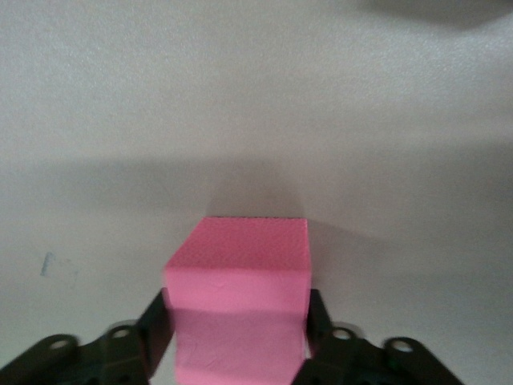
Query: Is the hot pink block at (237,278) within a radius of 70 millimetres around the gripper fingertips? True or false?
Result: True.
